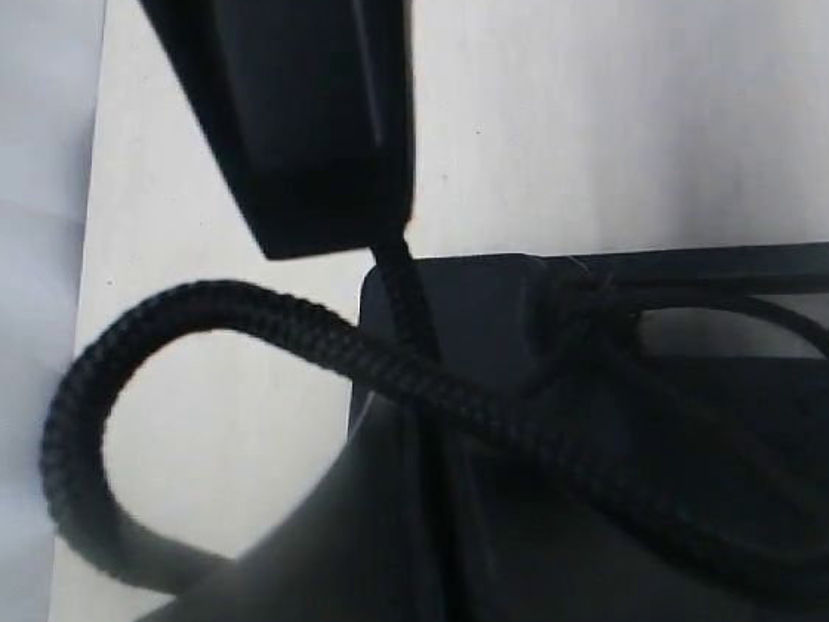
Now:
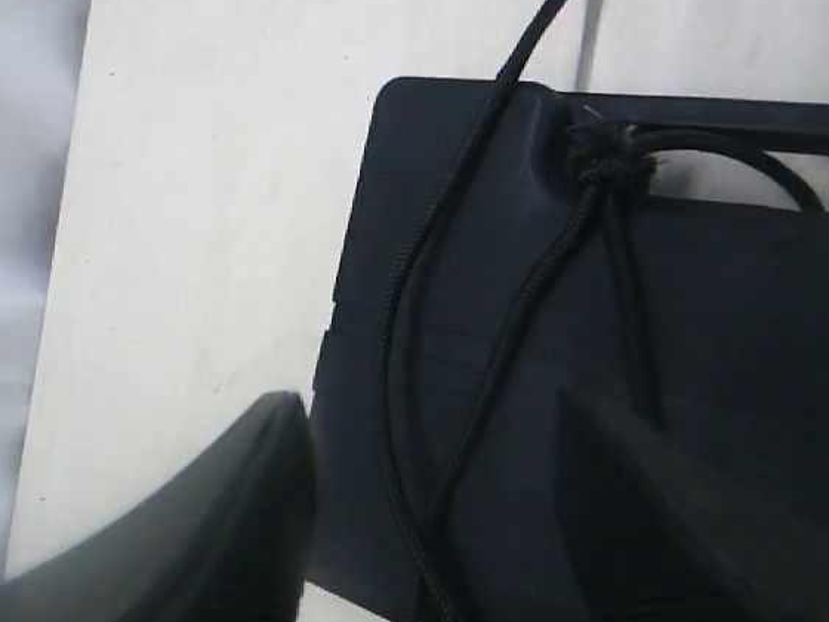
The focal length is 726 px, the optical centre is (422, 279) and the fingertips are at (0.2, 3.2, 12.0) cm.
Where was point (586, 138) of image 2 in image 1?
[573, 303]
